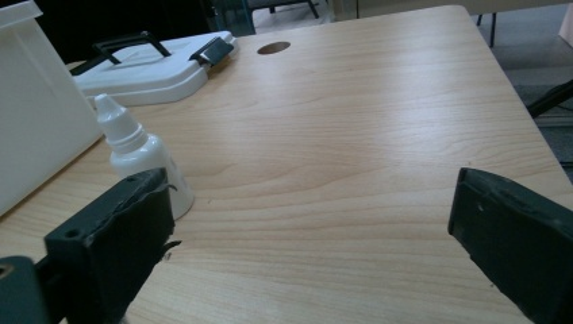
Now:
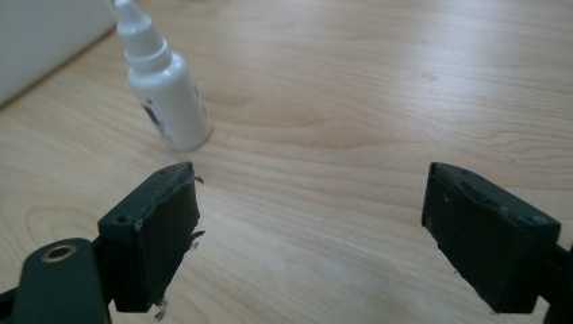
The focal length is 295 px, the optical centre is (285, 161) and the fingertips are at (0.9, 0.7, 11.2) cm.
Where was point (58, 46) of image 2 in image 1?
[51, 159]
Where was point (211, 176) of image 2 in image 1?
[196, 239]
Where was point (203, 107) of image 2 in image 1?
[182, 178]
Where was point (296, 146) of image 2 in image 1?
[273, 195]
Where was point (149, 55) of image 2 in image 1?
[126, 136]
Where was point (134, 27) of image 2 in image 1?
[110, 115]
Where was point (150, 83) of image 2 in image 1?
[129, 160]
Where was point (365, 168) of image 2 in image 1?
[339, 199]
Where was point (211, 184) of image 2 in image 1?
[197, 246]
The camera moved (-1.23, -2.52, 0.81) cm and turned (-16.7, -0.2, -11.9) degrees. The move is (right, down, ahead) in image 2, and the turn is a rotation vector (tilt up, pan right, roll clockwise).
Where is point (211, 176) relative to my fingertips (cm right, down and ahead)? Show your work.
Same point in image 1: (196, 239)
Lens distortion: small
Corrected for the turn = (196, 239) rotated by (16.7, 0.2, 11.9) degrees = (194, 133)
Shift in y = 133 - 176 = -43 px
Pixels from centre = 133 - 161 = -28 px
Depth = (focal length * move down - pixels from centre * move ahead) / shift = (295 * (-2.52) - (-28) * 0.81) / (-43) = (-743.4 - (-22.68)) / (-43) = -720.72 / (-43) = 16.8 cm
Right of the camera = (x - centre x) * depth / focal length = (211 - 285) * 16.8 / 295 = -4.2 cm
Down from the camera = (y - centre y) * depth / focal length = (176 - 161) * 16.8 / 295 = 0.9 cm
Offset = (right, down, depth) - fingertips = (-4.2, 0.9, 16.8) - (0.9, 0.7, 11.2) = (-5.1, 0.2, 5.6) cm
Between the fingers? no
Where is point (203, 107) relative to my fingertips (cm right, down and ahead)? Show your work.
Same point in image 1: (182, 178)
Lens distortion: small
Corrected for the turn = (182, 178) rotated by (16.7, 0.2, 11.9) degrees = (187, 69)
Shift in y = 69 - 107 = -38 px
Pixels from centre = 69 - 161 = -92 px
Depth = (focal length * move down - pixels from centre * move ahead) / shift = (295 * (-2.52) - (-92) * 0.81) / (-38) = (-743.4 - (-74.52)) / (-38) = -668.88 / (-38) = 17.6 cm
Right of the camera = (x - centre x) * depth / focal length = (203 - 285) * 17.6 / 295 = -4.9 cm
Down from the camera = (y - centre y) * depth / focal length = (107 - 161) * 17.6 / 295 = -3.2 cm
Offset = (right, down, depth) - fingertips = (-4.9, -3.2, 17.6) - (0.9, 0.7, 11.2) = (-5.8, -3.9, 6.4) cm
Between the fingers? no
